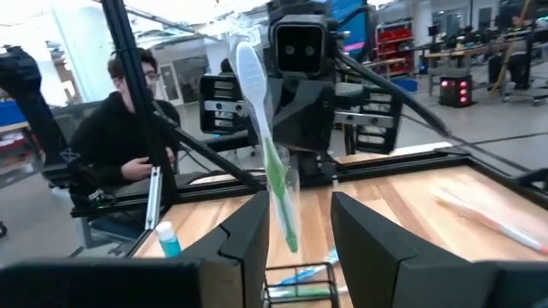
**Question:** Which is safer from a crop that removes the bottom part of the photo, the toothbrush @ (250, 72) or the blue-liquid bottle @ (168, 239)?
**Answer:** the toothbrush

**Question:** If paint floods the photo upward from the bottom, does the toothbrush @ (250, 72) stay clear of it longer than the blue-liquid bottle @ (168, 239)?
**Answer:** yes

